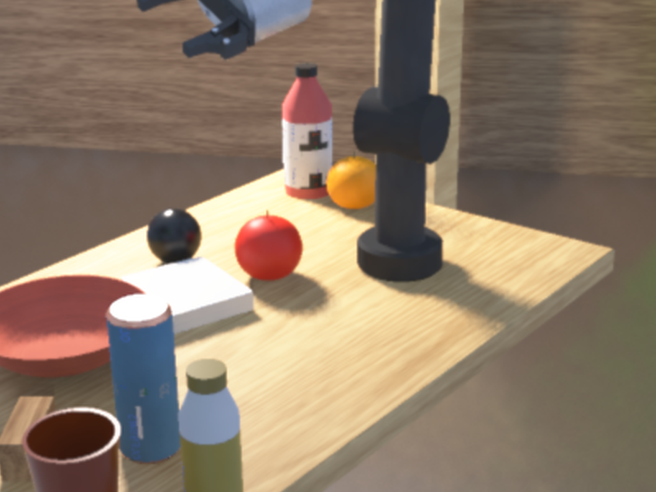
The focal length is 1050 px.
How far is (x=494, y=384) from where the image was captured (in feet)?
8.405

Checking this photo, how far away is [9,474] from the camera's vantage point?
32.88 inches

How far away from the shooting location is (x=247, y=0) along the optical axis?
77.8cm

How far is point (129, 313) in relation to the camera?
0.820 meters

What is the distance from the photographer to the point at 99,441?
0.766 meters

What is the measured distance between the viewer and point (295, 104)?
1.385 metres

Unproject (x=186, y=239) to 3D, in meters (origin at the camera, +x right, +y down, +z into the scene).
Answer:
(-0.163, -0.008, 1.200)

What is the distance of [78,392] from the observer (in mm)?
967

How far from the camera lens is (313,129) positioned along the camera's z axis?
1390 millimetres

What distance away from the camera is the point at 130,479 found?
2.766ft

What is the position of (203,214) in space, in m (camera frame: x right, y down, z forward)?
(-0.166, -0.041, 1.381)
